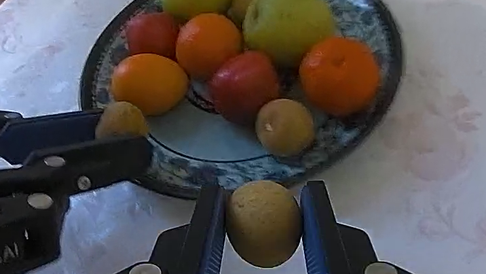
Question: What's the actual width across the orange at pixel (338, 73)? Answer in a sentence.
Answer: The orange at pixel (338, 73) has a width of 3 centimetres.

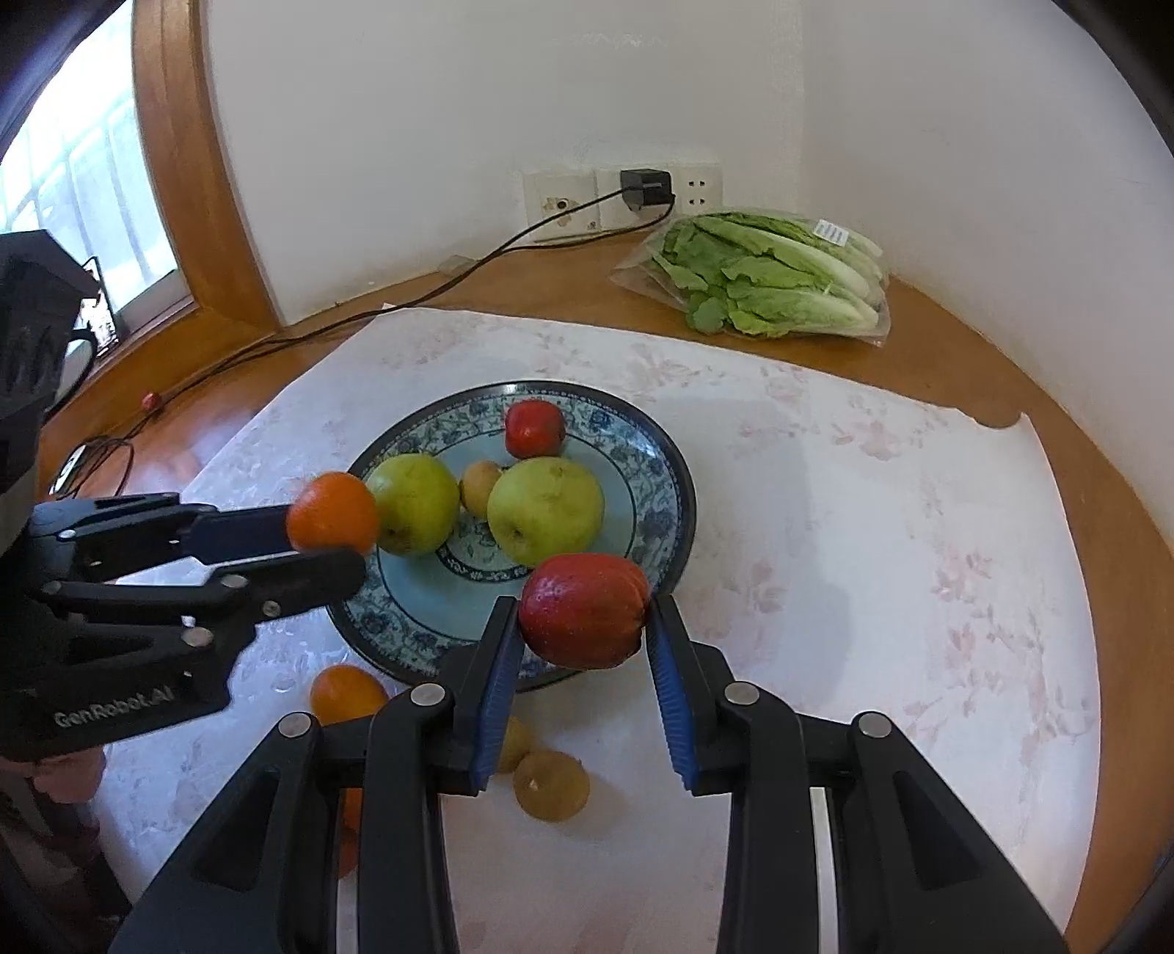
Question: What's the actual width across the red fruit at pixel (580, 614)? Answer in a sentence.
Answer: The red fruit at pixel (580, 614) has a width of 3 centimetres.

